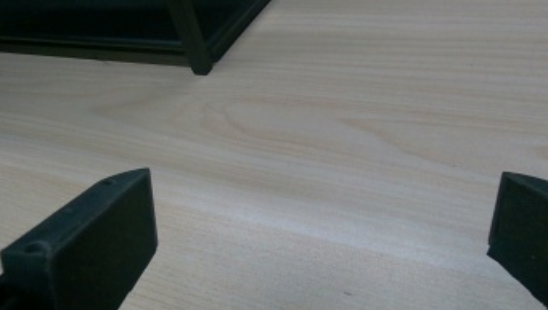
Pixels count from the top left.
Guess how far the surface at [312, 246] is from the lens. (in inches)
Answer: 7.3 inches
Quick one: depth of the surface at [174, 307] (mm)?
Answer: 175 millimeters
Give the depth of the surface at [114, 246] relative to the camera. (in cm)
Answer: 7.6 centimeters
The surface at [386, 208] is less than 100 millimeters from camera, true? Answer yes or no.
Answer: No
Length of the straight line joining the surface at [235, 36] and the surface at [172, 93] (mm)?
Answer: 90 millimeters
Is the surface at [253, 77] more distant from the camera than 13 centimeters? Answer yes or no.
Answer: Yes
